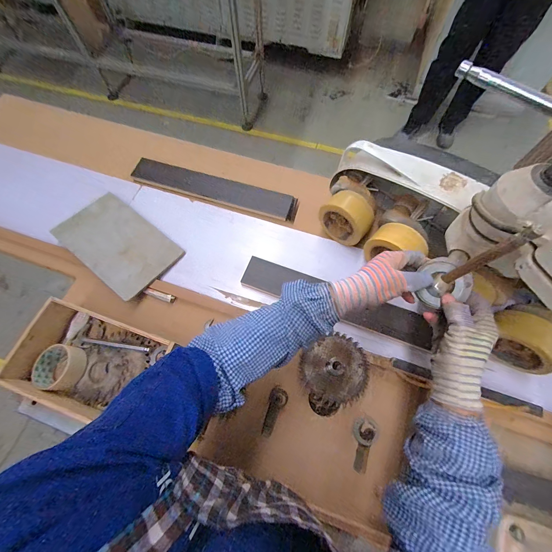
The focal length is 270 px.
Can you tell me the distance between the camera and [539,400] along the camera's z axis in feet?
1.725

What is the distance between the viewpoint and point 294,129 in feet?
5.973

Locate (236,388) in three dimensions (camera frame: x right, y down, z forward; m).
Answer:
(-0.047, 0.134, 0.319)

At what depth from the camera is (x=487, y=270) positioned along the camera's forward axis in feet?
1.635

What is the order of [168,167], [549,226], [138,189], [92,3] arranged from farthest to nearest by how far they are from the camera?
[92,3], [168,167], [138,189], [549,226]

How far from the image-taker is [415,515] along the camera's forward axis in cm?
30.0

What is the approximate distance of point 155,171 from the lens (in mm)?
803

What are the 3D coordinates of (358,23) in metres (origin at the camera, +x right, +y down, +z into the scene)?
(0.577, -1.760, 1.863)

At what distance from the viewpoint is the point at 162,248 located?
2.063ft

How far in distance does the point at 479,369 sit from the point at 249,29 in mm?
2102

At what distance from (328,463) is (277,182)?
3.590 feet

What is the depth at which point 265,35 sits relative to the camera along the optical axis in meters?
1.694

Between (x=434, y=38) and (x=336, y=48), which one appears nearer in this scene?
(x=434, y=38)

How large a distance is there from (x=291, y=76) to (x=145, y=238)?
6.301ft

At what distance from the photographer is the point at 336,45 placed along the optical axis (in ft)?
5.964

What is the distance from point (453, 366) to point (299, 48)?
224.5cm

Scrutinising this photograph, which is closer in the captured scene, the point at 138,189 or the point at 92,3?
the point at 138,189

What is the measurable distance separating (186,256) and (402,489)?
0.587 meters

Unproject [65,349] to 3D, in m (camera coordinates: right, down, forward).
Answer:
(-0.431, 0.150, 0.548)

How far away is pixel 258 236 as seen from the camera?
0.741 meters

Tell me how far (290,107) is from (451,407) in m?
1.992

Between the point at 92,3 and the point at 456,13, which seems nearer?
the point at 456,13

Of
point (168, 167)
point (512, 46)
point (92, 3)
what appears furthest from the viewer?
point (92, 3)
